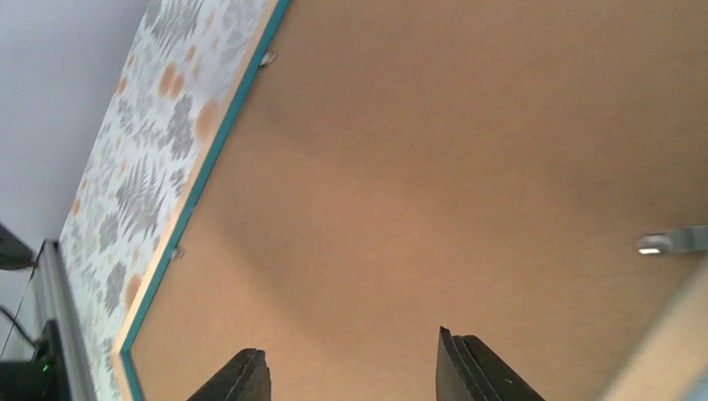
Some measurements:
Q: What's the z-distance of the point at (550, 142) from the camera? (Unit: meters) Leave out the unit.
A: 0.17
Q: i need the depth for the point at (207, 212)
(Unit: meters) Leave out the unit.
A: 0.35
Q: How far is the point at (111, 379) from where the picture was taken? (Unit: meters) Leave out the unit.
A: 0.43
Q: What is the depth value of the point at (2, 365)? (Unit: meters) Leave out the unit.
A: 0.49
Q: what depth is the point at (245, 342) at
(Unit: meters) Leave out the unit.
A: 0.27
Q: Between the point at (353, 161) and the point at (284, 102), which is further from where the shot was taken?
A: point at (284, 102)
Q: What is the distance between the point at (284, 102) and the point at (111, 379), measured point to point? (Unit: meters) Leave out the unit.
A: 0.35
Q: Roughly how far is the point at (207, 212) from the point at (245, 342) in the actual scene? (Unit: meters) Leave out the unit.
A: 0.12
